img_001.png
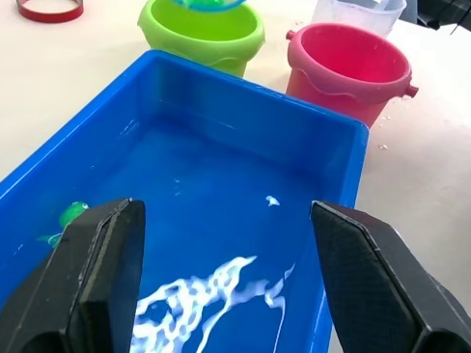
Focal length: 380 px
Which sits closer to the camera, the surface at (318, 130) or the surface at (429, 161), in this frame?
the surface at (318, 130)

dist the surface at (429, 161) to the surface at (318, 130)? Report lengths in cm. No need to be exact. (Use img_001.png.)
about 17cm

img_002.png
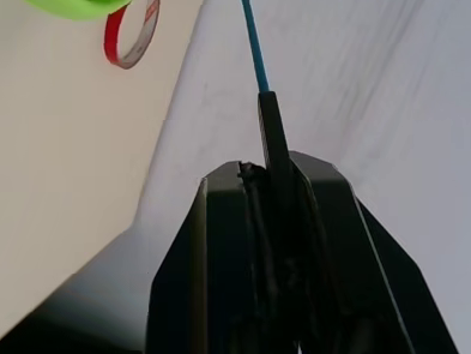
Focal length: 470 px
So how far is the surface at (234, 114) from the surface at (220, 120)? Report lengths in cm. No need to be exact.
about 2cm

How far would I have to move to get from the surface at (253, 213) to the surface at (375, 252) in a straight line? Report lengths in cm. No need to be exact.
about 2cm

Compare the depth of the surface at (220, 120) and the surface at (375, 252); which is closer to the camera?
the surface at (375, 252)

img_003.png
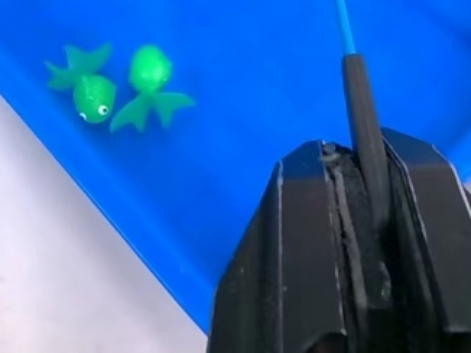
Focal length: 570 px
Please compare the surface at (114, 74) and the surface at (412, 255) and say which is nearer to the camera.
the surface at (412, 255)

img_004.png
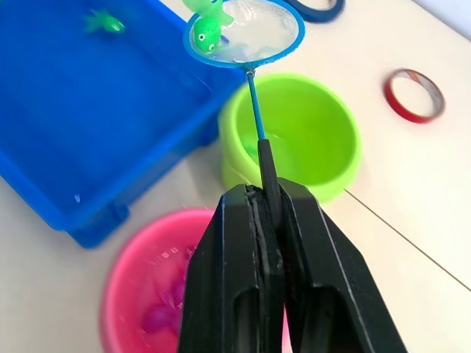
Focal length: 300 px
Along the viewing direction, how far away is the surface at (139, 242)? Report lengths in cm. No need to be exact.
about 22cm

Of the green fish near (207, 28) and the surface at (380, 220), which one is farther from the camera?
the surface at (380, 220)

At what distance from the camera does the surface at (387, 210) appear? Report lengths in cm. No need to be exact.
about 32cm

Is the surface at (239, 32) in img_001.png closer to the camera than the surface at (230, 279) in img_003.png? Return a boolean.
false

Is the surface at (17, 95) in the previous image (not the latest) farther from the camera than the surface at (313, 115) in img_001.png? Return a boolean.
false

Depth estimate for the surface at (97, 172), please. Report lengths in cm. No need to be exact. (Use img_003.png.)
about 18cm

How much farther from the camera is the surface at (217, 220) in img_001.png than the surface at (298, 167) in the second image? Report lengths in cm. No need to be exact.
19cm

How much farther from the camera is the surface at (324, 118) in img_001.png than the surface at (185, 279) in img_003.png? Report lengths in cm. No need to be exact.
13cm

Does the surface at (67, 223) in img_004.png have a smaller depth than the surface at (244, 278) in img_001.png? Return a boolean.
true

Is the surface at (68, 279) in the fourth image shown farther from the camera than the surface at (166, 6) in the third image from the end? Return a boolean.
false

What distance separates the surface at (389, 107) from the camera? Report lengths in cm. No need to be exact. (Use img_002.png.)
about 64cm

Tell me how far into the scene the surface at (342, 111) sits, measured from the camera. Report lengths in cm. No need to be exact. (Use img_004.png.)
about 26cm

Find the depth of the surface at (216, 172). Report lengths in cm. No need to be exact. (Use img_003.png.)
about 23cm

